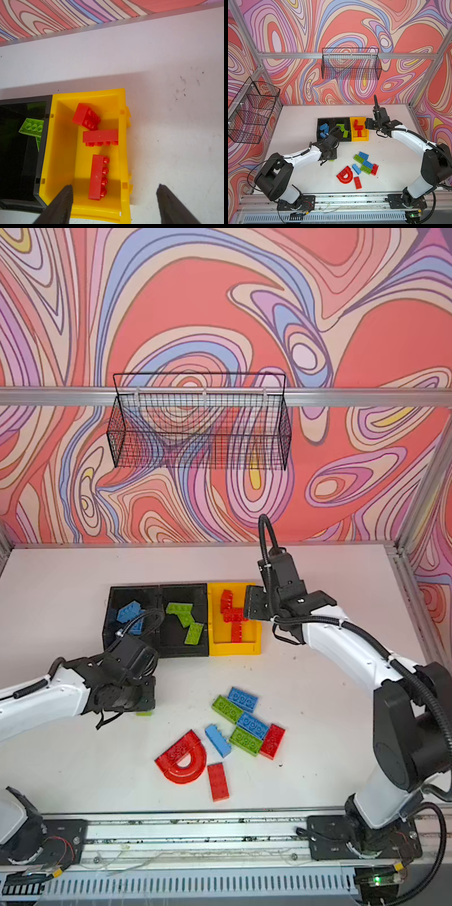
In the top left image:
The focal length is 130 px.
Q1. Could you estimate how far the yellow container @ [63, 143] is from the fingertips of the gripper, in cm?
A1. 15.2

